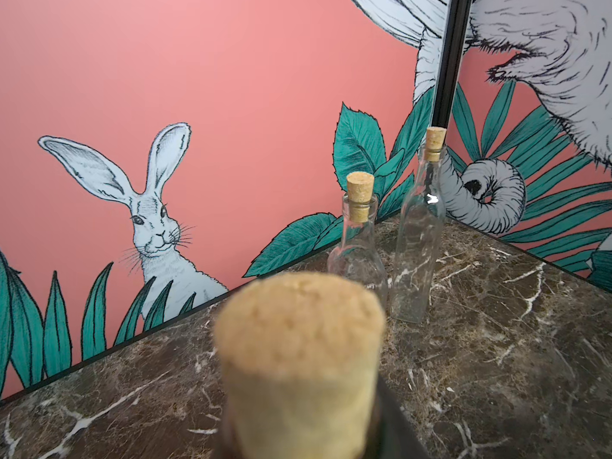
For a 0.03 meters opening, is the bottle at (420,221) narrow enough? No.
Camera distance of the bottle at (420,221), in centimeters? I'd estimate 37.1 centimeters.
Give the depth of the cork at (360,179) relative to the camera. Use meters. It's 0.232 meters away.
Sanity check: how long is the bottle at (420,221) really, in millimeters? About 270 millimeters, I think.
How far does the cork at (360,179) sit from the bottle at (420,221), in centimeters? ~17.3 centimeters
